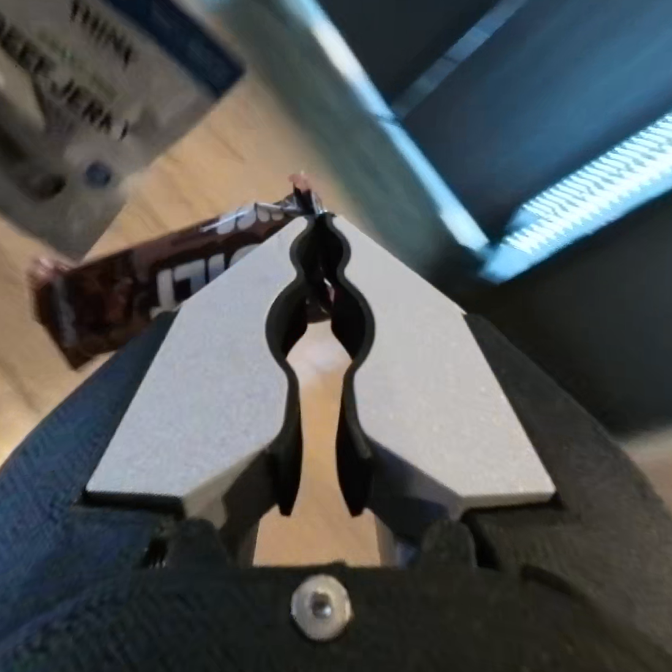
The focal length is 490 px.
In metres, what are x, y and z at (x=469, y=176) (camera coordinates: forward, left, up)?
(3.240, -0.891, 1.102)

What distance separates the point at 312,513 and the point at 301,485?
0.270ft

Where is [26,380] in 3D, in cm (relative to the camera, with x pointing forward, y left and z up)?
(113.7, 71.8, -9.2)

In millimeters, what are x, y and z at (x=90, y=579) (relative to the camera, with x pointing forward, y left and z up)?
(59, 28, -26)

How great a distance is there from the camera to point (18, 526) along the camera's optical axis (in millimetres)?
63

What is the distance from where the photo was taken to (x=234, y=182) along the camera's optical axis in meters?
1.930

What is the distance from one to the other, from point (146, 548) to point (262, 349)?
36 millimetres

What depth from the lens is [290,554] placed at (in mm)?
1440

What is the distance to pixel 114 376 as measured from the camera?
0.083 metres

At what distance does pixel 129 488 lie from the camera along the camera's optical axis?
2.66 inches

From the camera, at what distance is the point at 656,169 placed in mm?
1954

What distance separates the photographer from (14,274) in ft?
3.929

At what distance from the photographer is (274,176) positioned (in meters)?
2.137

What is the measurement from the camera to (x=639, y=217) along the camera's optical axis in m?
1.658
